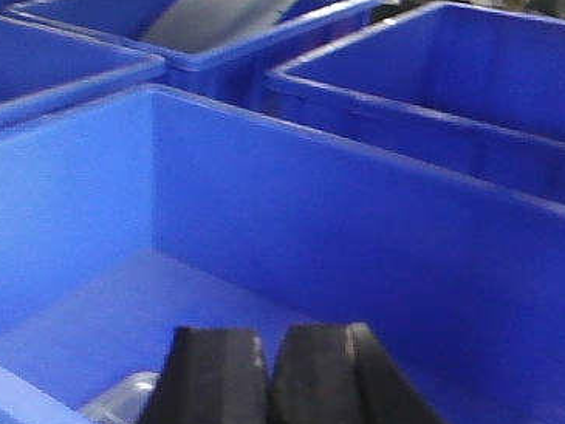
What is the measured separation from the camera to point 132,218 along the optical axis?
0.713 metres

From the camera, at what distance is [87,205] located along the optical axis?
658 millimetres

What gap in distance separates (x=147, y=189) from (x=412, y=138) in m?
0.254

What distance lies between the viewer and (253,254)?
2.207 feet

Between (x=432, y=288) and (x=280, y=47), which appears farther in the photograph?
(x=280, y=47)

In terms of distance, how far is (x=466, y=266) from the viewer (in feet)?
1.852

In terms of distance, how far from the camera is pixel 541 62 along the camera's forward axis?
1.033 meters

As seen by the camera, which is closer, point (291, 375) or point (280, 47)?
point (291, 375)

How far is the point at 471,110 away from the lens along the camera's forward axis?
1103 millimetres

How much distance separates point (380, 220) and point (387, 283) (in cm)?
5.2

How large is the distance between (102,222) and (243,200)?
0.129 metres

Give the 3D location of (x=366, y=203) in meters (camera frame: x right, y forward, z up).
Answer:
(0.064, 0.592, 0.007)

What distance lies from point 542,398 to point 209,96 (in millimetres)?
458

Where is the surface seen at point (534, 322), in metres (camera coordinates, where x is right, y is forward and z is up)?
(0.177, 0.552, -0.077)

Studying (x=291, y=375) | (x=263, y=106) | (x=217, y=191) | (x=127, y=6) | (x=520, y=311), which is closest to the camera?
(x=291, y=375)

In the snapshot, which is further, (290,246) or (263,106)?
(263,106)

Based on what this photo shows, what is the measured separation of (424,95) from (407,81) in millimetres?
67

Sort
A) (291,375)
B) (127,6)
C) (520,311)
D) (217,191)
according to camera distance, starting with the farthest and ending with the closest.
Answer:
(127,6) > (217,191) > (520,311) > (291,375)

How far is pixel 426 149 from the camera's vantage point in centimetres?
72.0

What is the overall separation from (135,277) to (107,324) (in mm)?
70

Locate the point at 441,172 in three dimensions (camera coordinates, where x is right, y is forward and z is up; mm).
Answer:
(114, 554, 29)

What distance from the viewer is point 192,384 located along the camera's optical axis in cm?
10.1

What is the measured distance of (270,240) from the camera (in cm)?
65.7
